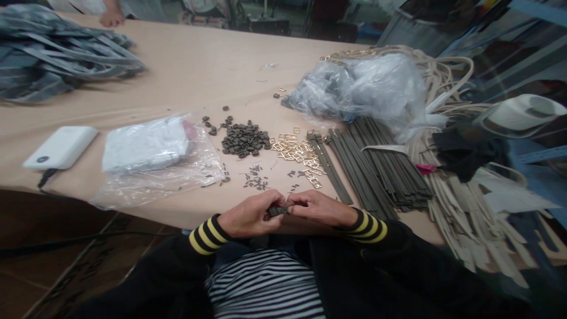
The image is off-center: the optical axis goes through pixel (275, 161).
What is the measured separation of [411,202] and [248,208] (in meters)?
0.333

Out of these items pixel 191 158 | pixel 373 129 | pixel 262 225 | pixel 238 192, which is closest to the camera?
pixel 262 225

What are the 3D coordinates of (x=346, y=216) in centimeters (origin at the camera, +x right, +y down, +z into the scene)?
(9.9, 10.1, 19.6)

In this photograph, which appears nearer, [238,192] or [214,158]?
[238,192]

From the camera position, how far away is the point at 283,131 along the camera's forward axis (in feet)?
1.341

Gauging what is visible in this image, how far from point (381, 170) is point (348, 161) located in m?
0.074

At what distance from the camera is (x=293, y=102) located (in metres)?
0.404

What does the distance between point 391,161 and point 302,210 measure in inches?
11.33

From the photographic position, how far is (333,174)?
343 mm

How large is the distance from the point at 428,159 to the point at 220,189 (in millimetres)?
486

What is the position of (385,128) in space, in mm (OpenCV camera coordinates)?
(301, -121, 383)

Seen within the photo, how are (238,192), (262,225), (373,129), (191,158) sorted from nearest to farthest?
(262,225)
(238,192)
(191,158)
(373,129)

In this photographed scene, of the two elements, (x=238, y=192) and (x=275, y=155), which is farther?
(x=275, y=155)

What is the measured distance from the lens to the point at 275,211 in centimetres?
23.1

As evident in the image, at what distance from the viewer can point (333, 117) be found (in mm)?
447

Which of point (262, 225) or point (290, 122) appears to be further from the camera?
point (290, 122)

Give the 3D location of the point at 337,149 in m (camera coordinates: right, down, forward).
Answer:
(0.171, -0.043, 0.382)

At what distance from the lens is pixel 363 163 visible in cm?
35.2

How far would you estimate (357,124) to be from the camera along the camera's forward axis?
1.376ft

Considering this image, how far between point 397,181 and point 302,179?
0.673ft

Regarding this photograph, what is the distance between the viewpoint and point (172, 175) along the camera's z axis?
319mm

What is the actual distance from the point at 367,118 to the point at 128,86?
813 mm

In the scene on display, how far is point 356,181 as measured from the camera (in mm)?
332
